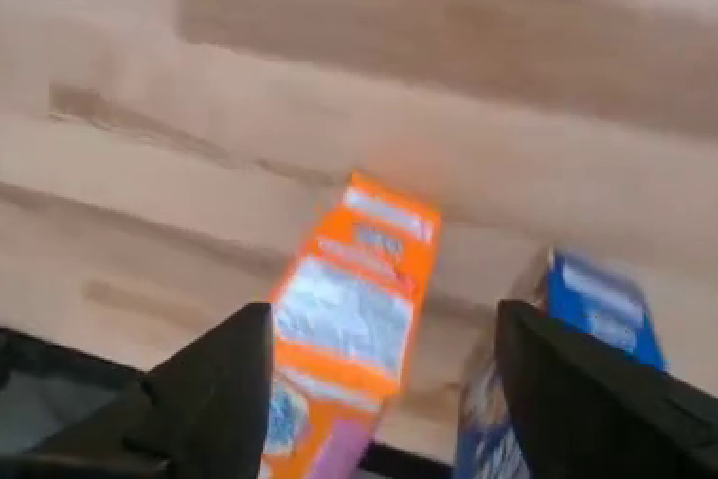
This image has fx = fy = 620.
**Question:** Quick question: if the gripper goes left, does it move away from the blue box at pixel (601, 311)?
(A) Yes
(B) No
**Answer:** A

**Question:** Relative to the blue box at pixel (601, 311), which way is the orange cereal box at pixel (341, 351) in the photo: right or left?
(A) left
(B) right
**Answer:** A

